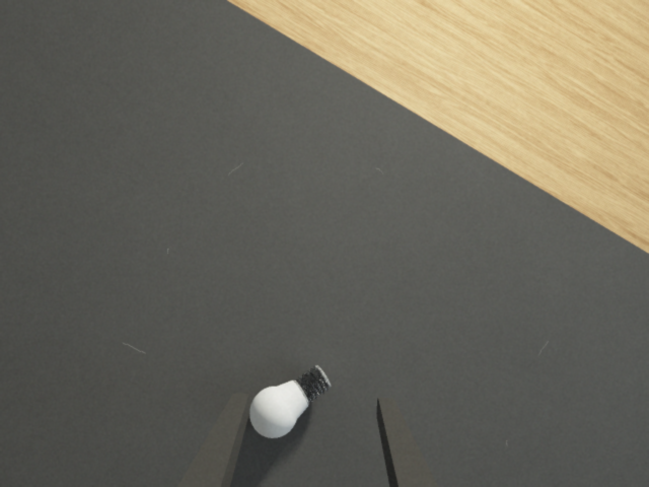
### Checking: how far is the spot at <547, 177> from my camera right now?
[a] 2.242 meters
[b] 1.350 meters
b

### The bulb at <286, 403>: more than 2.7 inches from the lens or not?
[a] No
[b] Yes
b

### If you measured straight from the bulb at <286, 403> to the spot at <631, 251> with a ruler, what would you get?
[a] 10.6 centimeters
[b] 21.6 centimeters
b

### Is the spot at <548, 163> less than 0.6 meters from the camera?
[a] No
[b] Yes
a

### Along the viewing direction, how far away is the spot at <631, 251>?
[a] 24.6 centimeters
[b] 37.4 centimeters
a

